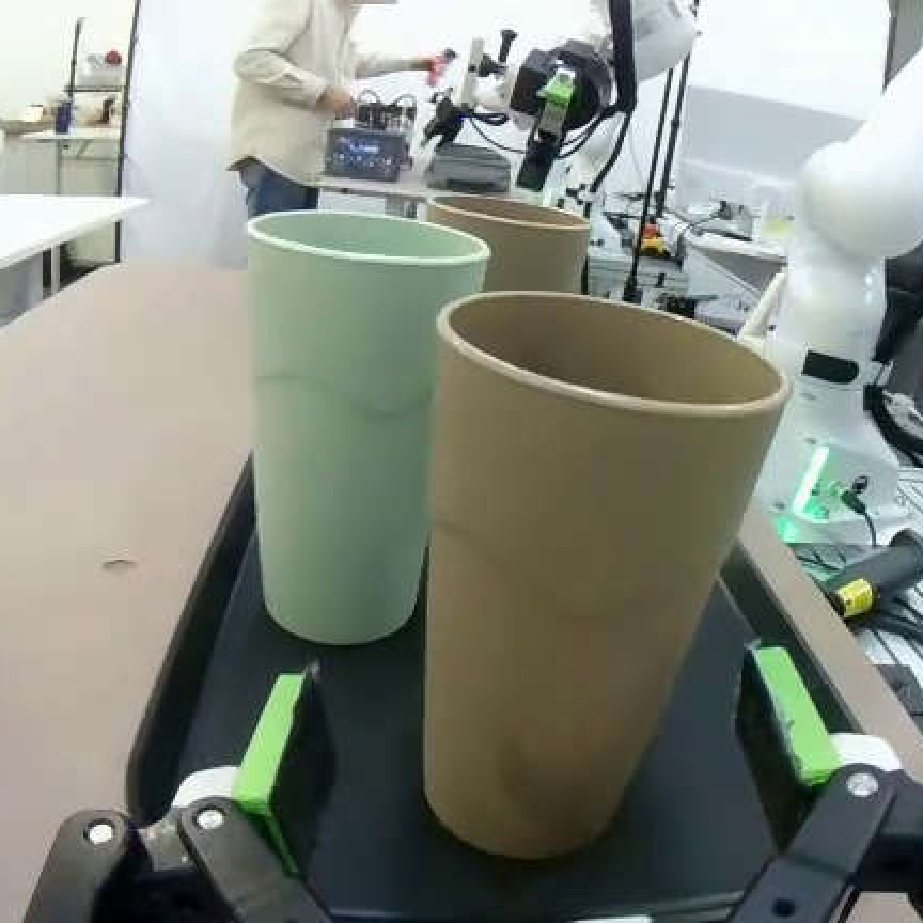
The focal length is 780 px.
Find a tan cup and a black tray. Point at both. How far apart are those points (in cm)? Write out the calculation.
Tan cup: pixel (605, 430), depth ≈ 14.8 cm
Black tray: pixel (686, 842), depth ≈ 22.5 cm
Offset in the image plane ≈ 14.1 cm
Depth offset = 22.5 - 14.8 = 7.7 cm
Total distance = sqrt(offset in the image plane^2 + depth offset^2) = sqrt(14.1^2 + 7.7^2) = 16.1 cm
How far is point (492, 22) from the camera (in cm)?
303.8
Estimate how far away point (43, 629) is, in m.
0.258
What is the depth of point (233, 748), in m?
0.225
